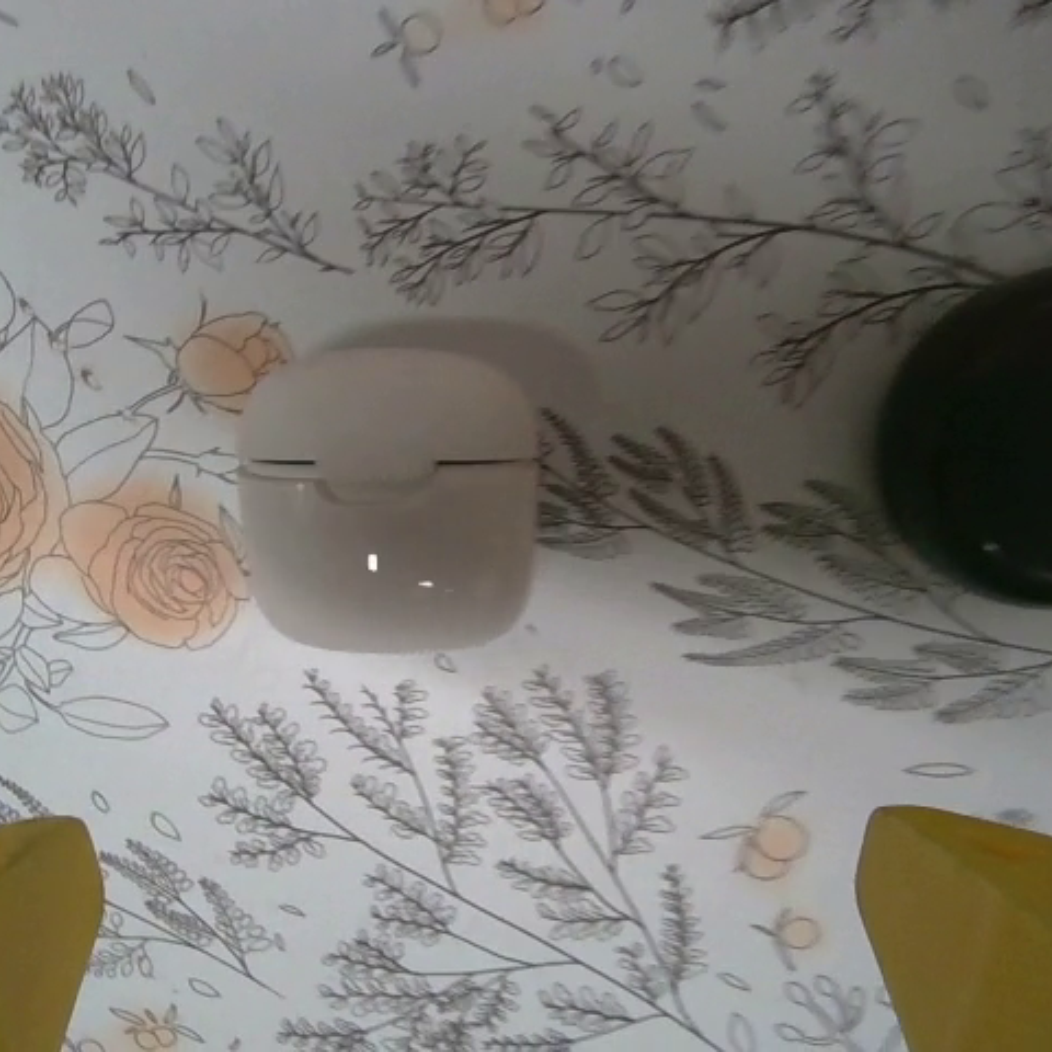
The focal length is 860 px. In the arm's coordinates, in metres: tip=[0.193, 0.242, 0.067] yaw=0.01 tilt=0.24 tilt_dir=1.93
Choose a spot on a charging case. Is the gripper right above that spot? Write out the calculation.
Charging case: pixel (386, 502)
Spot straight below the gripper: (501, 661)
Gap right in the image ≈ -0.016 m
Gap up in the image ≈ 0.032 m
Image right, in the arm's axes = (cos(yaw), sin(yaw)) = (cos(0.01), sin(0.01)) = (1.000, 0.010)
Image up, in the arm's axes = (-sin(yaw), cos(yaw)) = (-0.010, 1.000)
Move = gap right · image right + gap up · image up = -0.016 · (1.000, 0.010) + 0.032 · (-0.010, 1.000) = (-0.016, 0.032) m
Target = tip + move = (0.193, 0.242) + (-0.016, 0.032) = (0.177, 0.274) m
Distance to move = √((-0.016)² + 0.032²) = 0.036 m
Lined up (within 0.02 m)? 0.036 ≥ 0.02, so no
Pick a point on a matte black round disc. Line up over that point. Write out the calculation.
Matte black round disc: pixel (1031, 437)
Spot straight below the gripper: (501, 661)
Gap right in the image ≈ 0.073 m
Gap up in the image ≈ 0.041 m
Image right, in the arm's axes = (cos(yaw), sin(yaw)) = (cos(0.01), sin(0.01)) = (1.000, 0.010)
Image up, in the arm's axes = (-sin(yaw), cos(yaw)) = (-0.010, 1.000)
Move = gap right · image right + gap up · image up = 0.073 · (1.000, 0.010) + 0.041 · (-0.010, 1.000) = (0.073, 0.042) m
Target = tip + move = (0.193, 0.242) + (0.073, 0.042) = (0.266, 0.284) m
Distance to move = √(0.073² + 0.042²) = 0.084 m
Lined up already (within 0.02 m)? 0.084 ≥ 0.02, so no
